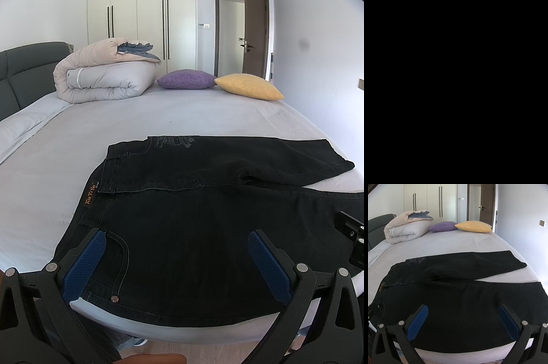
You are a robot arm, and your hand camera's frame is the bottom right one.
As for pixel (500,310) and pixel (427,226), the farther away is pixel (427,226).
Seen from the camera, pixel (428,273) lies at a depth of 32.4 cm.
Between pixel (453,350) and pixel (493,258), the nearer to the camera turns out to be pixel (453,350).
Straight-line distance, pixel (424,264) to pixel (500,310): 38.2 cm.
